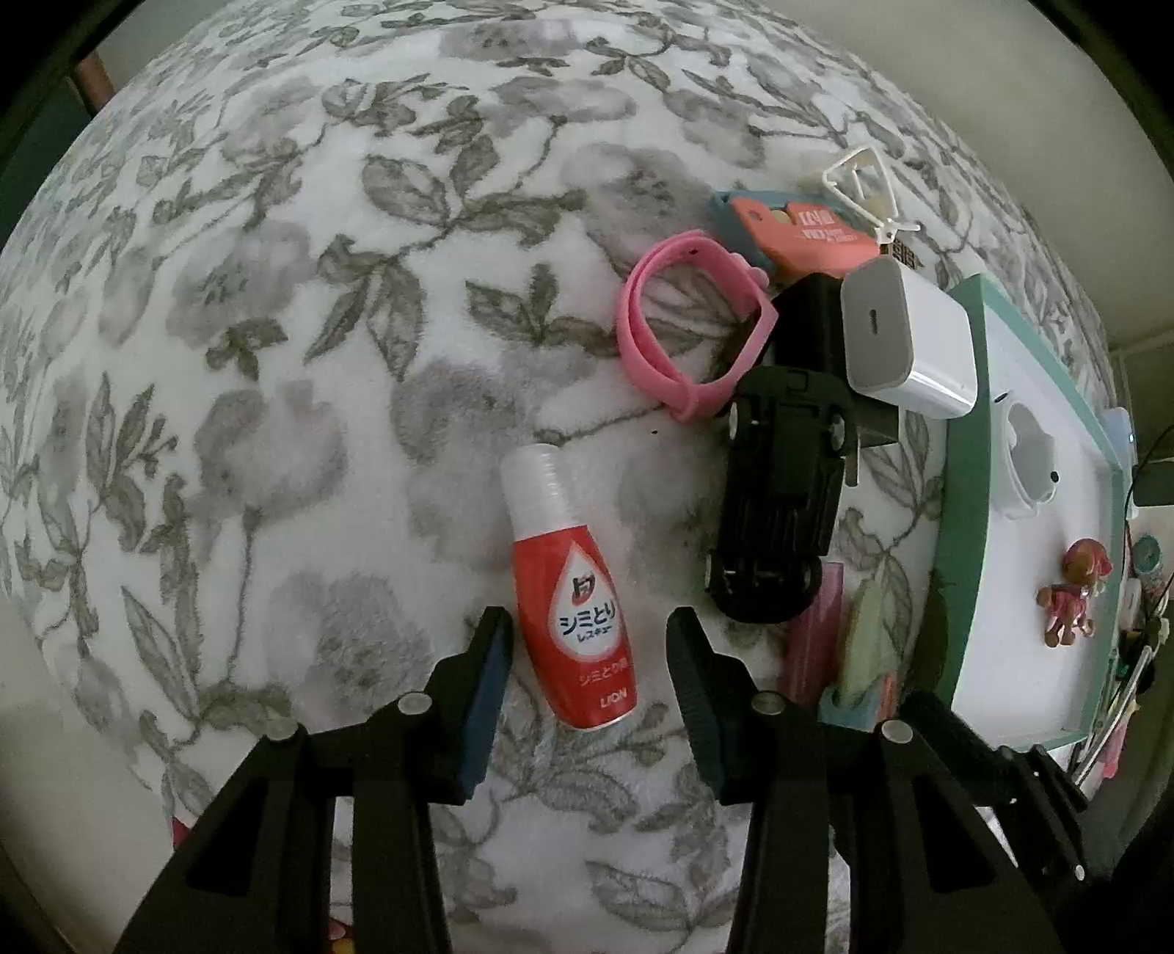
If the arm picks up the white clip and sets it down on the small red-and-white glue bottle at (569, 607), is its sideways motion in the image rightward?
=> no
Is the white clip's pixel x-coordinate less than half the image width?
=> no
